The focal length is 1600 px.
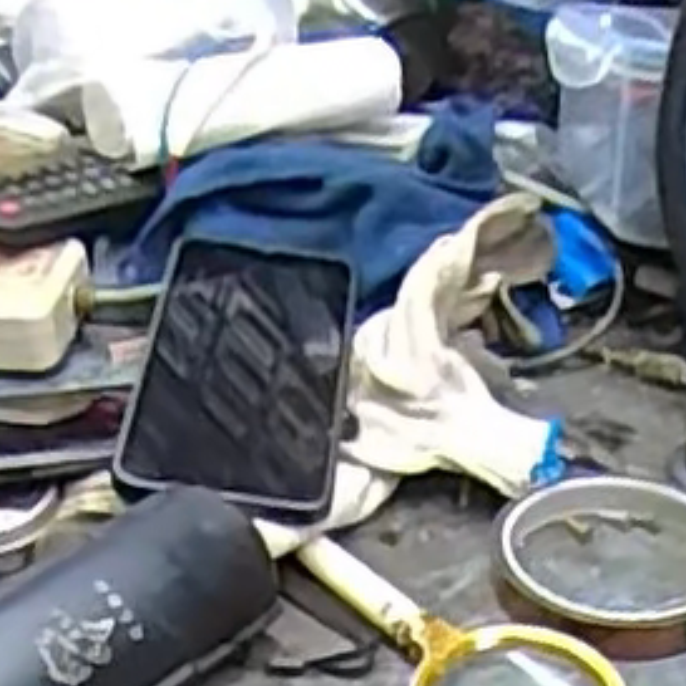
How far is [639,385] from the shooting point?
69.4 cm

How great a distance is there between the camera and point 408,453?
60.8 cm

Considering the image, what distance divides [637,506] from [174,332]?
1.036 m

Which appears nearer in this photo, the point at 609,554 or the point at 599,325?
the point at 609,554

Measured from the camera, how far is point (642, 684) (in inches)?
20.93

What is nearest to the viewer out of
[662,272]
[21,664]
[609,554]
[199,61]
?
[21,664]

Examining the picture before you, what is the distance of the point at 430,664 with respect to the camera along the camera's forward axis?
20.70 inches

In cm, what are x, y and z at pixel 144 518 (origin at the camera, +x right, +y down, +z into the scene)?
(-6.6, 5.8, 52.9)

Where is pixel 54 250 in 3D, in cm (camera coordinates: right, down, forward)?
(-12.7, -4.0, 71.3)

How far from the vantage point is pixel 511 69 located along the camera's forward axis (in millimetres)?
931

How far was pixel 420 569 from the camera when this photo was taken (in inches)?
23.30

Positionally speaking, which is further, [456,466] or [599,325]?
[599,325]

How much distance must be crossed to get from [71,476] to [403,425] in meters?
0.128

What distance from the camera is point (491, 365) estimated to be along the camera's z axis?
693 mm

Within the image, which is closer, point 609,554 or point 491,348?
point 609,554

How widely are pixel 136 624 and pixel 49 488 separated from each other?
0.109 meters

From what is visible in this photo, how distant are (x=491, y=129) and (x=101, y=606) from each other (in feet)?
1.207

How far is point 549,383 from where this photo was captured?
70.1cm

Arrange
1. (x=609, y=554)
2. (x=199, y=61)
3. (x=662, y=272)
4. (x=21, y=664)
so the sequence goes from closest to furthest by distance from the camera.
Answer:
1. (x=21, y=664)
2. (x=609, y=554)
3. (x=662, y=272)
4. (x=199, y=61)

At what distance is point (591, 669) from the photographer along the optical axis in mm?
523

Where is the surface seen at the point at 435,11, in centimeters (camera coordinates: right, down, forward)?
(5.0, -17.5, 86.7)

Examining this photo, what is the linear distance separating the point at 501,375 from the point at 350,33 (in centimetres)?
21.2

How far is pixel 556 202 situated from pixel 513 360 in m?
0.098
